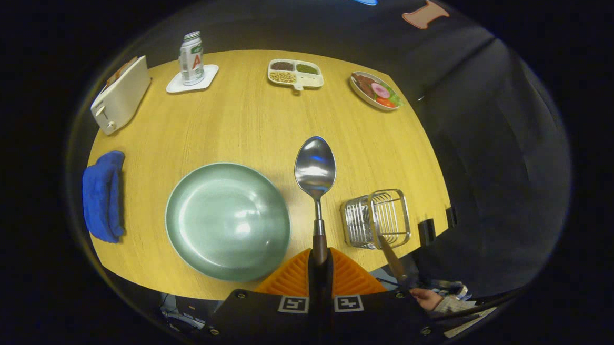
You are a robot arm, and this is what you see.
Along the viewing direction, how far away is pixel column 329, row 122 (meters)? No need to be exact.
0.39 m from the camera.
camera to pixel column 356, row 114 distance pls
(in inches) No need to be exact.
About 17 in from the camera.
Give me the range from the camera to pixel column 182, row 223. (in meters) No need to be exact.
0.21 m from the camera.
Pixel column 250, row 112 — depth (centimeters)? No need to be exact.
It's about 34 cm away.
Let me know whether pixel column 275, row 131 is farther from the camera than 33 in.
No.
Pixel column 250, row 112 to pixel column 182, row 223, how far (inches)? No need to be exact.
Straight line: 11 in.
